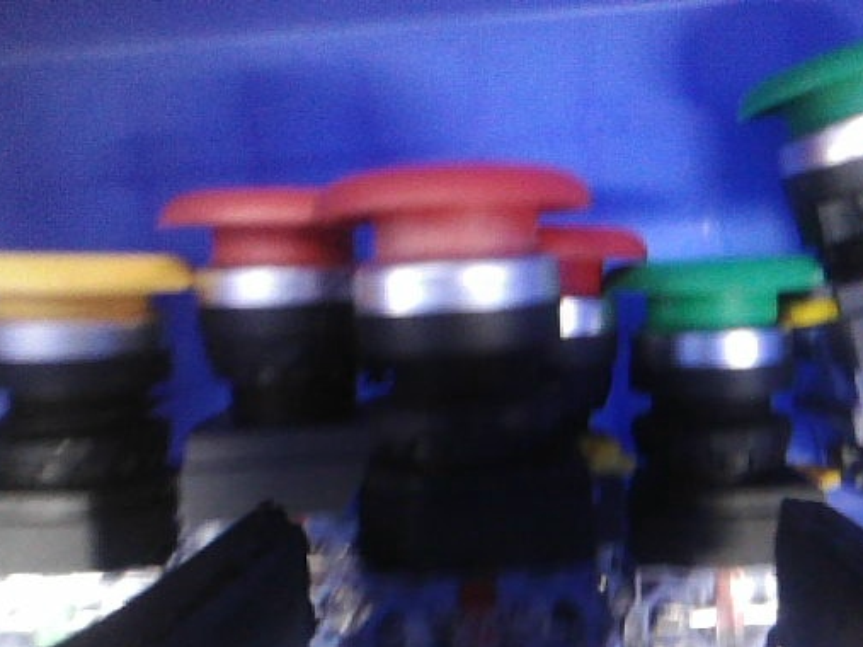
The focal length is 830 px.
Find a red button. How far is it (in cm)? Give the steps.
Pixel: (266, 225)
Edges: (255, 188), (255, 264)
Size in pixels = 264 - 188 = 76 px
True size ~ 1.2 cm
Distance from the camera = focal length * true size / size in pixels = 830 * 1.2 / 76 = 13.1 cm
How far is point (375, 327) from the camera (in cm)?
11.2
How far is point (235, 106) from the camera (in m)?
0.15
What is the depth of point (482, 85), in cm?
15.8
